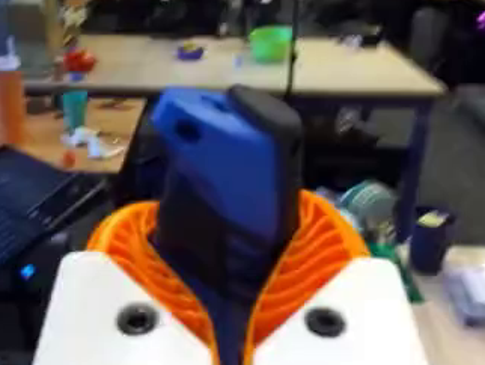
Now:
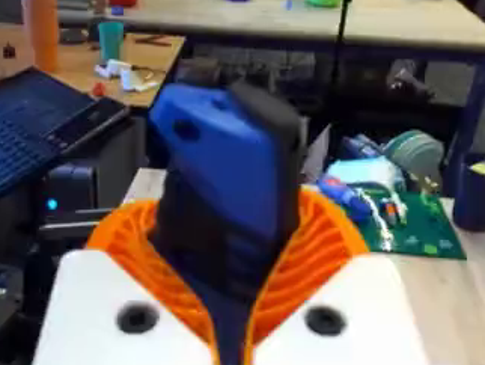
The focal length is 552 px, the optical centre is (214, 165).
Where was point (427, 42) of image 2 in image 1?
[369, 92]
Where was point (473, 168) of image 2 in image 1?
[422, 220]
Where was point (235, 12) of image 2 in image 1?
[189, 71]
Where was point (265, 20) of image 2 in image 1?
[218, 78]
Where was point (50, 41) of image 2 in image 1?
[17, 116]
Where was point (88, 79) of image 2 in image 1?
[56, 149]
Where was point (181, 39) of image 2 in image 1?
[142, 103]
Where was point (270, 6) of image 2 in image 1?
[221, 64]
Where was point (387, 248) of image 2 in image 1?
hidden
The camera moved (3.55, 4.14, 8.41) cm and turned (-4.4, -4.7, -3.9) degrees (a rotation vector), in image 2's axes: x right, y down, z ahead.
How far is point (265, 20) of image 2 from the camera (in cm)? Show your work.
Same point in image 1: (218, 78)
Lens distortion: small
Without the rotation = (218, 78) rotated by (4.4, 4.7, 3.9) degrees = (271, 36)
Disparity in y = 36 - 20 = 16 px
Pixels from centre = 36 - 165 = -129 px
Depth = (focal length * move down - pixels from centre * move ahead) / disparity = (552 * 4.14 - (-129) * 8.41) / 16 = (2285.28 - (-1084.89)) / 16 = 3370.17 / 16 = 210.6 cm
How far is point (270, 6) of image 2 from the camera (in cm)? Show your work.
Same point in image 1: (221, 64)
Lens distortion: small
Without the rotation = (221, 64) rotated by (4.4, 4.7, 3.9) degrees = (275, 21)
Disparity in y = 21 - 6 = 15 px
Pixels from centre = 21 - 165 = -144 px
Depth = (focal length * move down - pixels from centre * move ahead) / disparity = (552 * 4.14 - (-144) * 8.41) / 15 = (2285.28 - (-1211.04)) / 15 = 3496.32 / 15 = 233.1 cm
